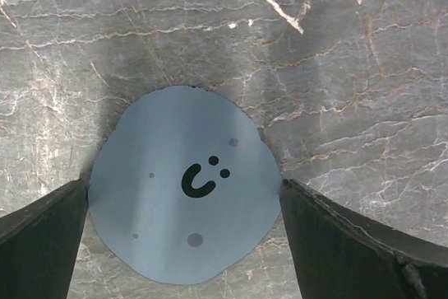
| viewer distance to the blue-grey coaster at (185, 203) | 16cm |
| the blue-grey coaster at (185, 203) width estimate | 8cm |
